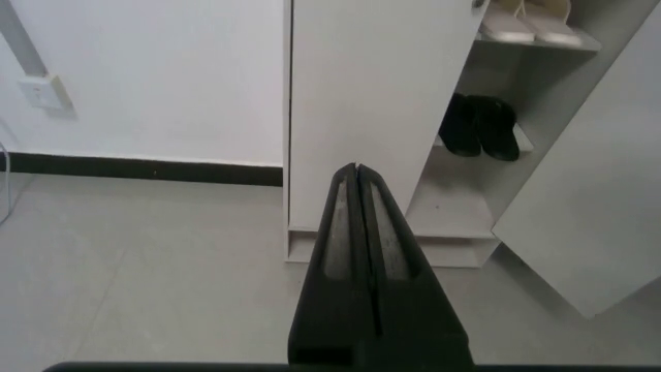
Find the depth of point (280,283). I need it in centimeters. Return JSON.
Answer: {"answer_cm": 77.4}
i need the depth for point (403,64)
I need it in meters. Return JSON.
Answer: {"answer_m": 0.449}
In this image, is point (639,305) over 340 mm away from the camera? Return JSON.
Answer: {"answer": true}
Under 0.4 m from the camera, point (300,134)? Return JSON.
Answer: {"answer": false}
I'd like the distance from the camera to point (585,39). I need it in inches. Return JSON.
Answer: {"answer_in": 20.4}
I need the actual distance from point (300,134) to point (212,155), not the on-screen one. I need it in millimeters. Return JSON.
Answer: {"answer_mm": 460}
